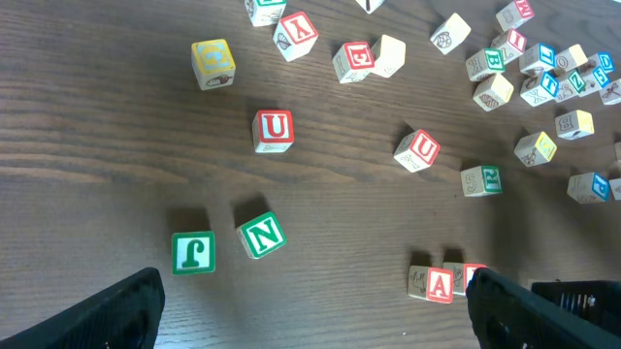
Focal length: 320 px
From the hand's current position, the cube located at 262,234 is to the left.
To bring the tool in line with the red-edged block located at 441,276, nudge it right.
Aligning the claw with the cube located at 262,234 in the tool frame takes 0.039 meters left and 0.081 meters down.
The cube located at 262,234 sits 0.252 meters from the camera.
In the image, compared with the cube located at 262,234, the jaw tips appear lower.
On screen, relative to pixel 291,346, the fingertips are higher.
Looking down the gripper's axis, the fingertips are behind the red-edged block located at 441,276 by 0.157 meters.
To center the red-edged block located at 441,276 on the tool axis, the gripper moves 0.123 meters right and 0.147 meters down.
